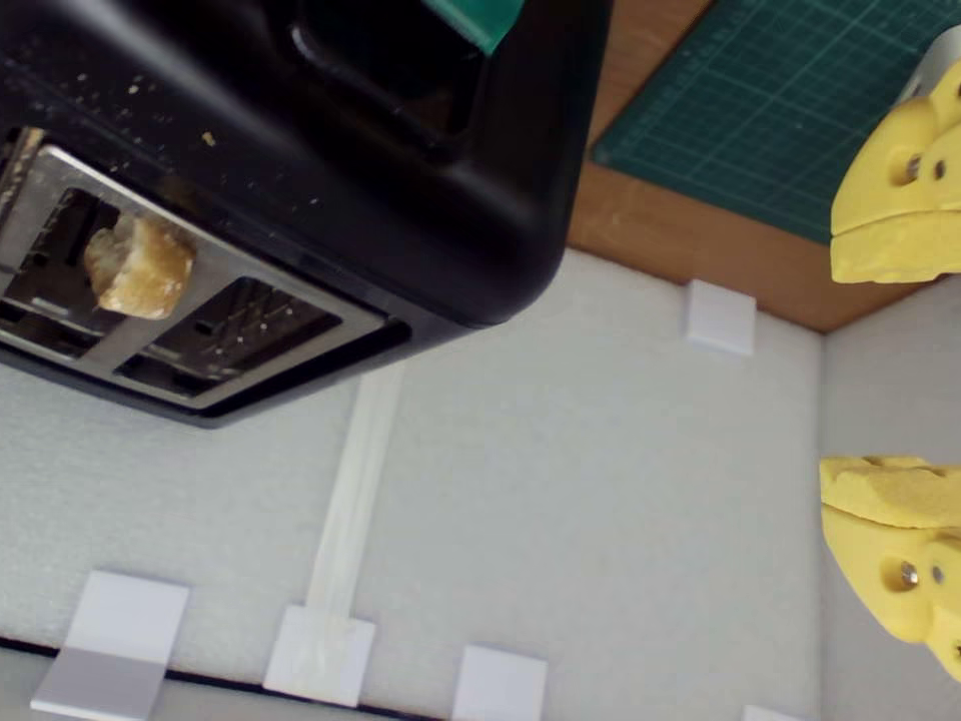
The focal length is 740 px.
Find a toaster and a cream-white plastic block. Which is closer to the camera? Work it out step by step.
Toaster: pixel (343, 151), depth ≈ 25.1 cm
Cream-white plastic block: pixel (103, 679), depth ≈ 51.2 cm
Compare the depths: 25.1 < 51.2
Answer: toaster
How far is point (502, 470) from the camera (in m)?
0.671
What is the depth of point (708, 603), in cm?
69.0
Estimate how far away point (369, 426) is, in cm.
64.4
